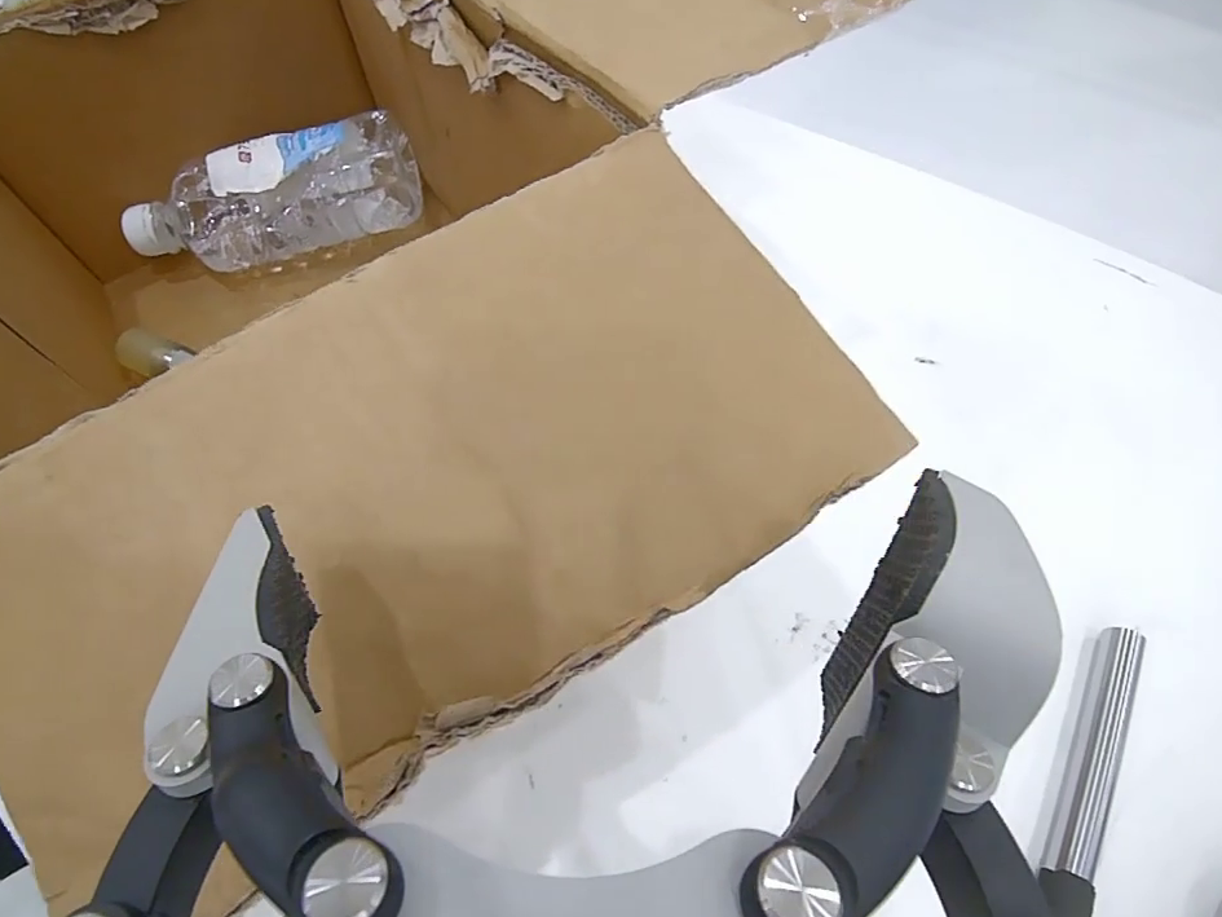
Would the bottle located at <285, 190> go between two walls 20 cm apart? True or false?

true

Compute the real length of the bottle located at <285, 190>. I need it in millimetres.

about 180 mm

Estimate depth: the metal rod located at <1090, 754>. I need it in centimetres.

about 23.5 cm

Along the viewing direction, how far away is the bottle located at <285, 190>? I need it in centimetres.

about 35.3 cm

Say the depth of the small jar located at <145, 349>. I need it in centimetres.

about 36.4 cm

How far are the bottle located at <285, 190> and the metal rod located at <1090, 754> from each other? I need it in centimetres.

about 47.7 cm

